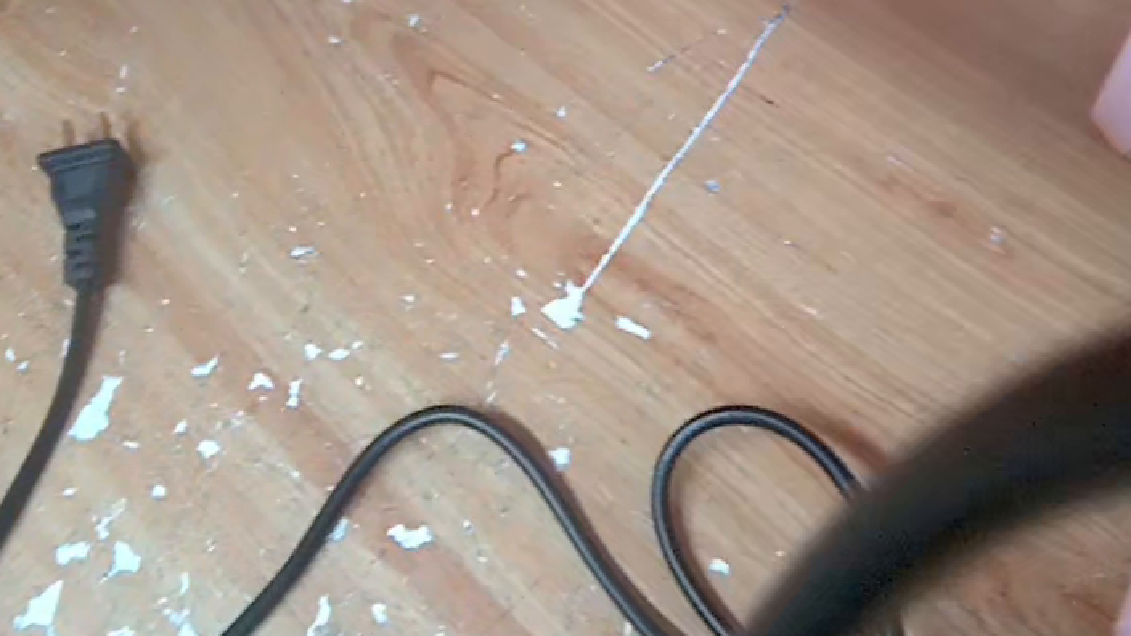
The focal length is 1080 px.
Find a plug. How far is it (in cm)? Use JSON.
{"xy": [87, 167], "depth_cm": 34.2}
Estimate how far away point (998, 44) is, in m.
0.353
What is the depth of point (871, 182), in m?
0.333
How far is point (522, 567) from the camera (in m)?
0.286
